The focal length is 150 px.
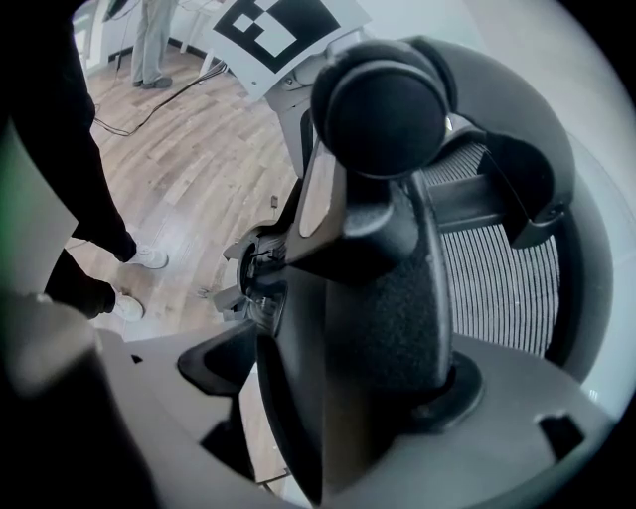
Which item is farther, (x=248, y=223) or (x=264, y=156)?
(x=264, y=156)

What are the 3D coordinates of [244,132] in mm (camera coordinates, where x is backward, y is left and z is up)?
(-1033, 655, 1048)

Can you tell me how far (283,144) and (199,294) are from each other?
149.7 cm

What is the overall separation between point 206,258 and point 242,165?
75.3 cm

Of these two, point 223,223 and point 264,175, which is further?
point 264,175

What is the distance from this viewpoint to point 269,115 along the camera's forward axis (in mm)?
1248

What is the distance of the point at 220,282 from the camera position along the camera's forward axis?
78.1 cm

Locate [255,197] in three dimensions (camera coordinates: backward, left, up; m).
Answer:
(-1.027, 0.471, 0.403)

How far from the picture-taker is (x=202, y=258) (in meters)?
0.735

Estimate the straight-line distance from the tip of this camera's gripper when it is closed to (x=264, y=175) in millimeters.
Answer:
1285

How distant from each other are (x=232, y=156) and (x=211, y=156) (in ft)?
0.526

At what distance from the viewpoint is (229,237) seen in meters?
0.860

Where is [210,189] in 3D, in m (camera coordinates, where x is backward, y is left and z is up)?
(-0.812, 0.715, 0.408)

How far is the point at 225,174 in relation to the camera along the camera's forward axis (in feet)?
2.919

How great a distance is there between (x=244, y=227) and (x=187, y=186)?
1.530 ft

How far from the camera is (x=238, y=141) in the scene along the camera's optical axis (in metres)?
0.983

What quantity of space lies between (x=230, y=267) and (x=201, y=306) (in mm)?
282

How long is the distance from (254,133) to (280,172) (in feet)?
1.532

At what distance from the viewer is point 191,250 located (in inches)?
27.54

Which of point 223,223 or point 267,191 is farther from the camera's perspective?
point 267,191

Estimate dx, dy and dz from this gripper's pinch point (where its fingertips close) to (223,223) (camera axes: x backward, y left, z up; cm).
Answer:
(-74.0, 60.3, 23.4)

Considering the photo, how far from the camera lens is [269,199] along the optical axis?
1.100m

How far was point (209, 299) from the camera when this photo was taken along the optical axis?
0.719m
